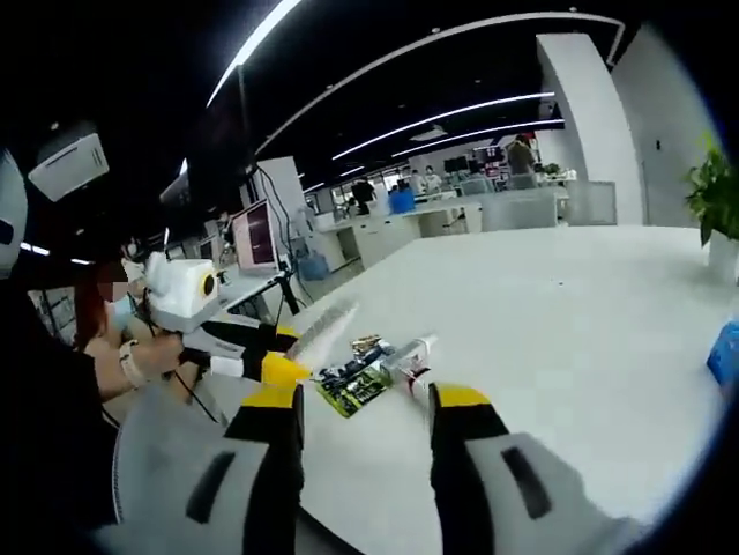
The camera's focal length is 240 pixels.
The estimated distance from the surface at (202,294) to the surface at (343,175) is 232.3 inches.
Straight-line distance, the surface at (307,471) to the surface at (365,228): 119.9 inches.
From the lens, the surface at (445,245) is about 39.5 inches away.
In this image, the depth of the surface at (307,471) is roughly 8.7 inches.
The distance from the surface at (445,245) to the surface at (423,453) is 35.4 inches.
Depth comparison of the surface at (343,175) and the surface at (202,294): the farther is the surface at (343,175).
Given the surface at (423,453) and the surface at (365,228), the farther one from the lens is the surface at (365,228).
